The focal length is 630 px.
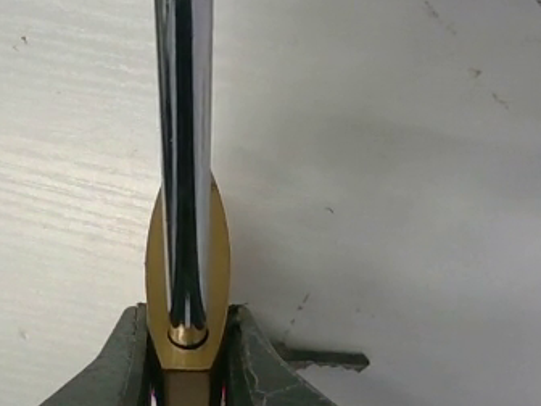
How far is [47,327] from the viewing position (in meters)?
0.176

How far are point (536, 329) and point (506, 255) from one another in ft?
0.070

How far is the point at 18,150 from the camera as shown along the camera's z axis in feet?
0.559

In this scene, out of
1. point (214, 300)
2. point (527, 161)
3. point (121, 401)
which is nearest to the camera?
point (121, 401)

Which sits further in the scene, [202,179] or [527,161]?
[527,161]

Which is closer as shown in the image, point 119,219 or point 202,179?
point 202,179

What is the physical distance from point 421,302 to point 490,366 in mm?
25

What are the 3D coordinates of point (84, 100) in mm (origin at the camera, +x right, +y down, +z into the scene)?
(-50, -28, 168)

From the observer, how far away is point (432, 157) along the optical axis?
16.4 cm

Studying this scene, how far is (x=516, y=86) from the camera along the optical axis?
0.529 ft

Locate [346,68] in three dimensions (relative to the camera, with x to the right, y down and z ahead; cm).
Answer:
(1.9, -3.3, 16.3)

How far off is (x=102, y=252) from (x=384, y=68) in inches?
3.50

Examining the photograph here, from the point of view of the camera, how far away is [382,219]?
0.167 meters

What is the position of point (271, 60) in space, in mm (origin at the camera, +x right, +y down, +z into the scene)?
(0, -36, 164)

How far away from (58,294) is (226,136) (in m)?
0.066

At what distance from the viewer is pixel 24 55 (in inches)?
6.58

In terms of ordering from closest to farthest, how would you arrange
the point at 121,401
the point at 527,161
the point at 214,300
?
the point at 121,401
the point at 214,300
the point at 527,161

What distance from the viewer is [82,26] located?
0.542 ft

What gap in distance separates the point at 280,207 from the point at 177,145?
0.085m

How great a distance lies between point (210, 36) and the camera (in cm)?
8.0

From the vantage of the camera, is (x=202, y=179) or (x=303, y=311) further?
(x=303, y=311)

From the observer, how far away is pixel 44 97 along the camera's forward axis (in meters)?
0.168

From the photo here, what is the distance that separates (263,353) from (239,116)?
7.5cm
